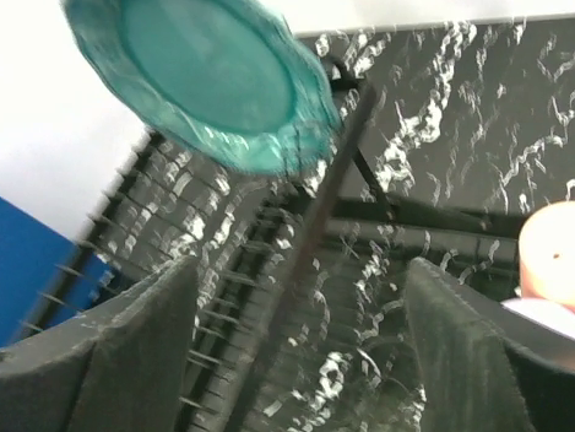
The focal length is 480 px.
1. Ranking the spot at (274, 304) and the spot at (254, 307) by distance from the camera, which comes out farther?
A) the spot at (274, 304)
B) the spot at (254, 307)
B
2. For the spot at (351, 320) and the spot at (250, 53), which is farther from the camera?
A) the spot at (351, 320)
B) the spot at (250, 53)
A
3. Which is further into the scene, the spot at (182, 351) or the spot at (205, 196)?
A) the spot at (205, 196)
B) the spot at (182, 351)
A
4. For this image, is the spot at (204, 26) less than 18 cm away from the camera?
A) Yes
B) No
B
5. Distance of the spot at (274, 304) relative to the spot at (250, 53)?
A) 16.0 cm
B) 47.4 cm
C) 81.7 cm
D) 27.5 cm
A
6. Calculate the distance from the spot at (182, 351) to the spot at (254, 307).
A) 210.8 cm
B) 98.2 cm
C) 45.8 cm
C
